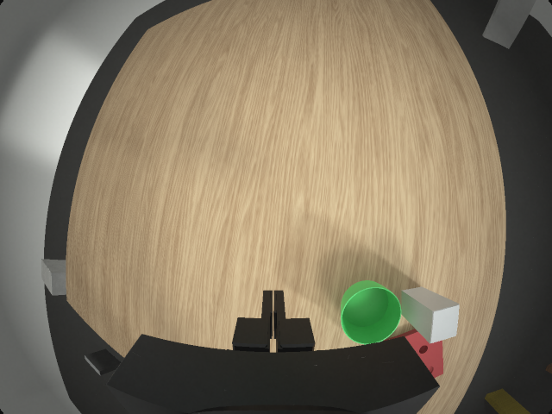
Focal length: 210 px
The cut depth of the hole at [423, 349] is 0.4 in.
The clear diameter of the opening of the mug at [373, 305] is 2.8 in.
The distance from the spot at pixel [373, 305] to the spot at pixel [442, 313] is 4.6 in.
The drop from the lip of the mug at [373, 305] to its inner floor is 2.1 in.
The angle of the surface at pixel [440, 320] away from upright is 90 degrees.
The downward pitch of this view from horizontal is 72 degrees.
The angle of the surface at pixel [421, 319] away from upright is 0 degrees.
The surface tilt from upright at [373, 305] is 90 degrees.
